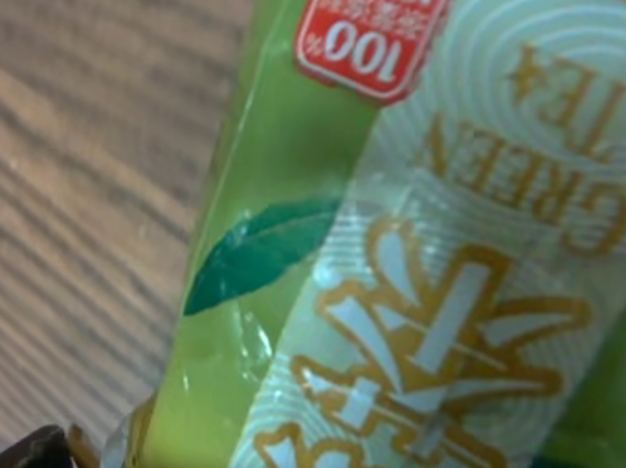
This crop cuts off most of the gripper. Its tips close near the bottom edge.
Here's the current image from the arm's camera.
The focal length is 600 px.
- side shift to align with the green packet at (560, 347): 1 in right
